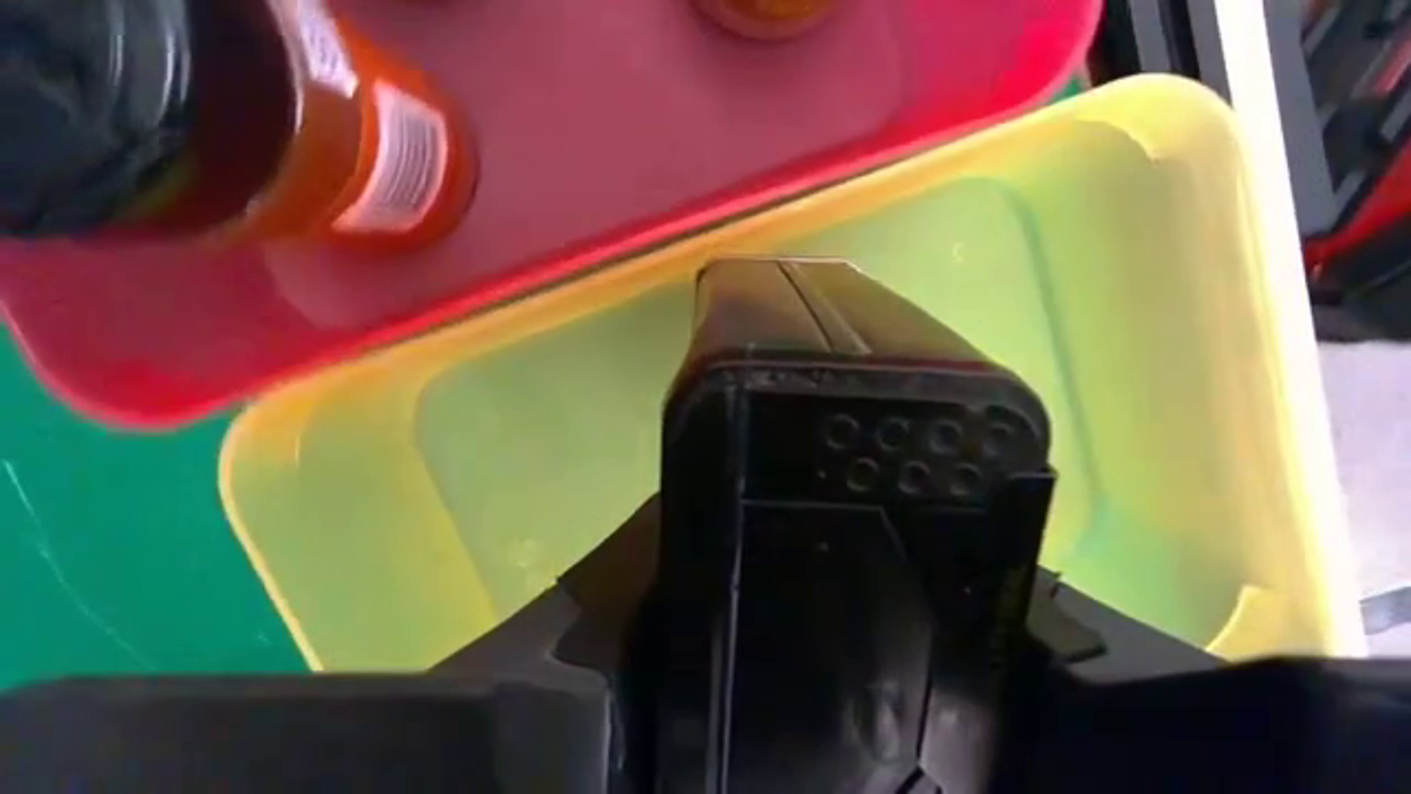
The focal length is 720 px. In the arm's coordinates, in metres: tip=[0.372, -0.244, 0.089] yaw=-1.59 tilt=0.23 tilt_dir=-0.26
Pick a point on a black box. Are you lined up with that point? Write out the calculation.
Black box: pixel (761, 362)
Where the gripper would land: (784, 524)
Error right in the picture ~ -0.009 m
Error up in the picture ~ 0.028 m
Picture right, in the arm's axes = (cos(yaw), sin(yaw)) = (cos(-1.59), sin(-1.59)) = (-0.019, -1.000)
Picture up, in the arm's axes = (-sin(yaw), cos(yaw)) = (1.000, -0.019)
Move = error right * picture right + error up * picture up = -0.009 * (-0.019, -1.000) + 0.028 * (1.000, -0.019) = (0.028, 0.008) m
New position = tip + move = (0.372, -0.244) + (0.028, 0.008) = (0.400, -0.236) m
Distance to move = sqrt(0.028**2 + 0.008**2) = 0.029 m
Lined up (within 0.02 m)? 0.029 >= 0.02, so no
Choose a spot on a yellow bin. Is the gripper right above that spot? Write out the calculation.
Yellow bin: pixel (1105, 329)
Where the gripper would land: (784, 524)
Error right in the picture ~ 0.087 m
Error up in the picture ~ 0.028 m
Picture right, in the arm's axes = (cos(yaw), sin(yaw)) = (cos(-1.59), sin(-1.59)) = (-0.019, -1.000)
Picture up, in the arm's axes = (-sin(yaw), cos(yaw)) = (1.000, -0.019)
Move = error right * picture right + error up * picture up = 0.087 * (-0.019, -1.000) + 0.028 * (1.000, -0.019) = (0.026, -0.088) m
New position = tip + move = (0.372, -0.244) + (0.026, -0.088) = (0.398, -0.332) m
Distance to move = sqrt(0.026**2 + (-0.088)**2) = 0.092 m
Lined up (within 0.02 m)? 0.092 >= 0.02, so no
